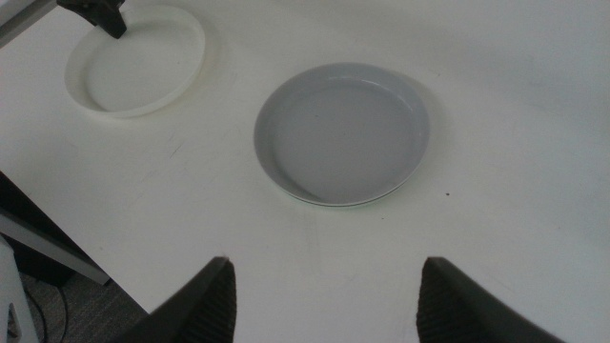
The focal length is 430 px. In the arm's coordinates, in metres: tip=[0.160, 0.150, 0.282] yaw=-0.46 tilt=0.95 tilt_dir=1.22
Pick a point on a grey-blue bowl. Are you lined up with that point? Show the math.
Grey-blue bowl: pixel (340, 132)
Spot straight below the gripper: below the image
Offset right in the image ≈ -0.009 m
Offset up in the image ≈ 0.255 m
Image right, in the arm's axes = (cos(yaw), sin(yaw)) = (cos(-0.46), sin(-0.46)) = (0.896, -0.444)
Image up, in the arm's axes = (-sin(yaw), cos(yaw)) = (0.444, 0.896)
Move = offset right · image right + offset up · image up = -0.009 · (0.896, -0.444) + 0.255 · (0.444, 0.896) = (0.105, 0.232) m
Goal = tip + move = (0.160, 0.150) + (0.105, 0.232) = (0.265, 0.382) m
Length of the move = √(0.105² + 0.232²) = 0.255 m
Lined up (within 0.02 m)? 0.255 ≥ 0.02, so no
